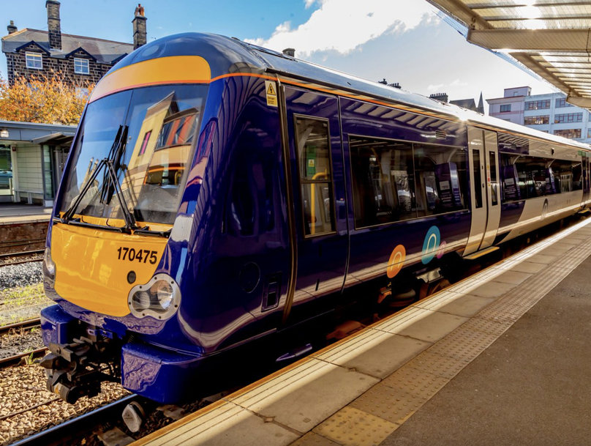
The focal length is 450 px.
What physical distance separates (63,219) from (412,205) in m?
3.69

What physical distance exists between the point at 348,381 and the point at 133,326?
163cm

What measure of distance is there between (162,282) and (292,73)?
1950mm

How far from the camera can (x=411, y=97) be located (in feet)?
18.6

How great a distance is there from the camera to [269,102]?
11.1ft

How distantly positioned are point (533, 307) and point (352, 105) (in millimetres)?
3302

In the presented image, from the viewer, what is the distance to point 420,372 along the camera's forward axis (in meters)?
3.58

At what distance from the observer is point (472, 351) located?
400 cm

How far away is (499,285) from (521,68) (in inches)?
332

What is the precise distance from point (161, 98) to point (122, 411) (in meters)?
2.48

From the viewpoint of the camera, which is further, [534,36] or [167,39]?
[534,36]

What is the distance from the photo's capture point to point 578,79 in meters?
14.2

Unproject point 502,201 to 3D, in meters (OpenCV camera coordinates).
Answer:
(3.81, -0.39, 8.24)

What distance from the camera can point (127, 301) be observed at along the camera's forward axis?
10.2ft

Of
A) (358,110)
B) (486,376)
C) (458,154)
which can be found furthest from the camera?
(458,154)

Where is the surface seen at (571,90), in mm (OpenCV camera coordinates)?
(10222, -4901, 16547)

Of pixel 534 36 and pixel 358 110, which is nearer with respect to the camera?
pixel 358 110

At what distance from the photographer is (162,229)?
311cm

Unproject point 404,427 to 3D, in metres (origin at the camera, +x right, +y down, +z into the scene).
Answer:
(0.68, 1.28, 2.80)

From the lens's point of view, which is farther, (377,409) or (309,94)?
(309,94)

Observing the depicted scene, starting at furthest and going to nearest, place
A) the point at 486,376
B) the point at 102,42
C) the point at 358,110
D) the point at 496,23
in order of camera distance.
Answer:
the point at 102,42
the point at 496,23
the point at 358,110
the point at 486,376

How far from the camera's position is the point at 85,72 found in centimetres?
3778

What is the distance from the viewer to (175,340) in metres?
2.98
